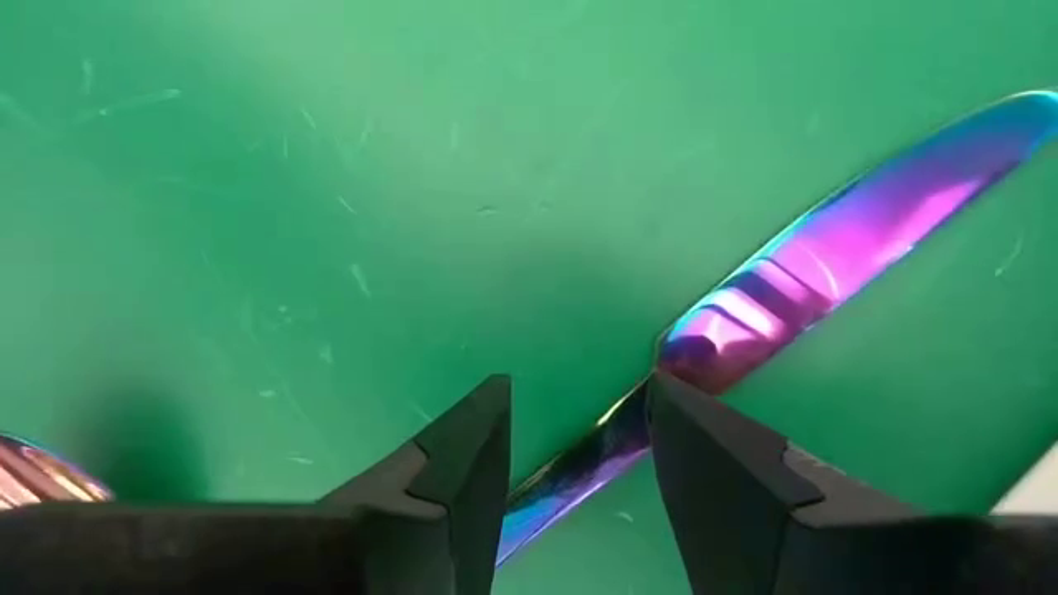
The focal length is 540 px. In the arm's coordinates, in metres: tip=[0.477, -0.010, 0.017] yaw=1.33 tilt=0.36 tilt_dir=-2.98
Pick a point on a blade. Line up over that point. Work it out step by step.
Blade: pixel (711, 337)
Where the gripper would land: (588, 377)
Offset right in the picture ≈ 0.027 m
Offset up in the picture ≈ 0.010 m
Picture right, in the arm's axes = (cos(yaw), sin(yaw)) = (cos(1.33), sin(1.33)) = (0.238, 0.971)
Picture up, in the arm's axes = (-sin(yaw), cos(yaw)) = (-0.971, 0.238)
Move = offset right × picture right + offset up × picture up = 0.027 × (0.238, 0.971) + 0.010 × (-0.971, 0.238) = (-0.003, 0.029) m
Goal = tip + move = (0.477, -0.010) + (-0.003, 0.029) = (0.474, 0.019) m
Length of the move = √((-0.003)² + 0.029²) = 0.029 m
Lined up before moving (within 0.02 m)? 0.029 ≥ 0.02, so no
